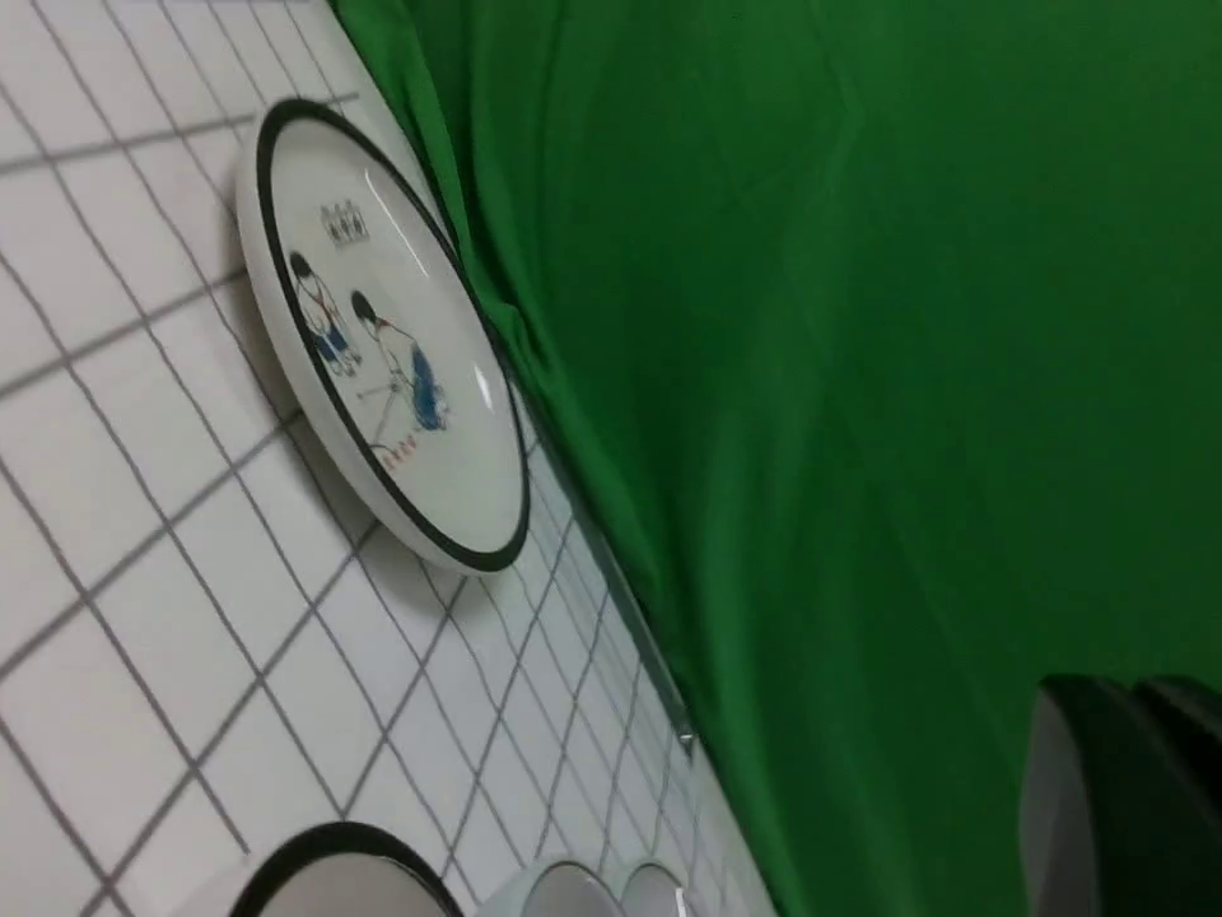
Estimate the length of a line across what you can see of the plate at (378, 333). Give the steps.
Physical size ≈ 17.7 cm
Opposite edges: (276, 103), (484, 573)
Size in pixels = √((484 − 276)² + (573 − 103)²) = 514 px
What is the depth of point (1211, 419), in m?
0.677
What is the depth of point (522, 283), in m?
0.625
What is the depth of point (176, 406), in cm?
31.3
